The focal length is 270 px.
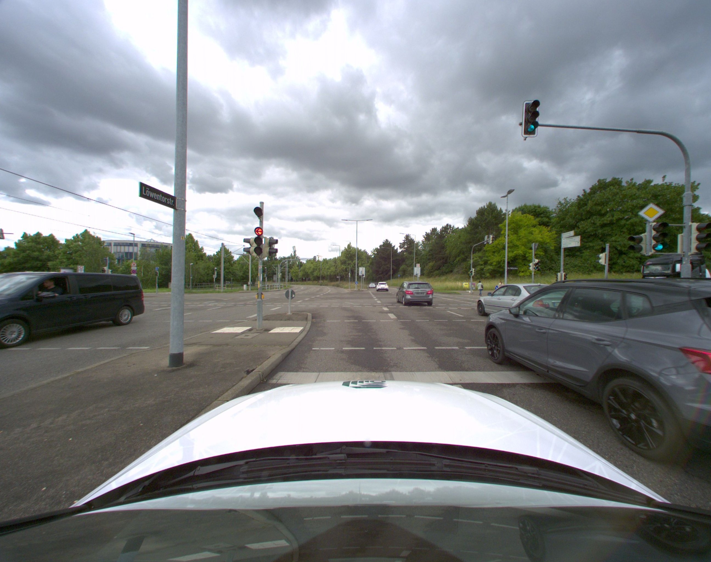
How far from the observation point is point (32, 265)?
51671mm

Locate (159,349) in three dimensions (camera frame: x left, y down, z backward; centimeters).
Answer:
(435, 149, -576)

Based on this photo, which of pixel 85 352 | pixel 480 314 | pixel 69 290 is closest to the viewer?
pixel 85 352

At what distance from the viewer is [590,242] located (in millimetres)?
43803

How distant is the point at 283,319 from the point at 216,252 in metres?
68.9

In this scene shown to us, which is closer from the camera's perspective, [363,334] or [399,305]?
[363,334]

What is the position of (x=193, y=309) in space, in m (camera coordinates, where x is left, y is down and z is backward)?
(9.52, 1.69, -15.15)

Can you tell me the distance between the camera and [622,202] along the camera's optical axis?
41533 mm

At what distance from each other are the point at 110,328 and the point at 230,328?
13.8 feet

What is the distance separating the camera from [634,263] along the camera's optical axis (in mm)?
40202

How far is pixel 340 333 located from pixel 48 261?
76.9 meters

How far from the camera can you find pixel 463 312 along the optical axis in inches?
491

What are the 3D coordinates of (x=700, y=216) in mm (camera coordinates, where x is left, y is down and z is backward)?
(-50679, -9246, -39582)

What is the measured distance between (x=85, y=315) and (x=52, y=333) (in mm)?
981

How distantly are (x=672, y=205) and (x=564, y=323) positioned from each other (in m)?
57.8

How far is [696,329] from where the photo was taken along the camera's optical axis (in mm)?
2006

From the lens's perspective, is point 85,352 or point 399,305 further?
point 399,305

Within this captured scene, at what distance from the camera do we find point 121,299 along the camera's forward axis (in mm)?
9494

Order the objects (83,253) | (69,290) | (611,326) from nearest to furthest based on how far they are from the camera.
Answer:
(611,326)
(69,290)
(83,253)

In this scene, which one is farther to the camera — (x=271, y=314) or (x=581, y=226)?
(x=581, y=226)

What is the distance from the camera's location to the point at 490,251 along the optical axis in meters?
50.0

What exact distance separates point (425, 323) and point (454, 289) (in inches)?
1239

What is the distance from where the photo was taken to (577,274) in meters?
41.0
